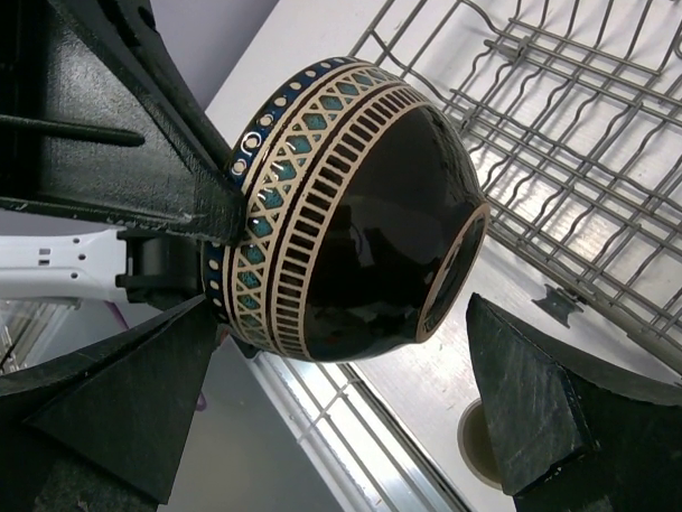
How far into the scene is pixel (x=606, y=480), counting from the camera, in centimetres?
~6.5 centimeters
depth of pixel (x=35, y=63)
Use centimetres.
~12.3 centimeters
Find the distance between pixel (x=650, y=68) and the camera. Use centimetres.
~35.2 centimeters
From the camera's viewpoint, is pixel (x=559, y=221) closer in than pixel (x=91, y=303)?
Yep
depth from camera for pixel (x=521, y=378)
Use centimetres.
~9.9 centimeters
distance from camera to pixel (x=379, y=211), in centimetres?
~11.6 centimeters
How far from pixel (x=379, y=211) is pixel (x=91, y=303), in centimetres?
~75.2 centimeters
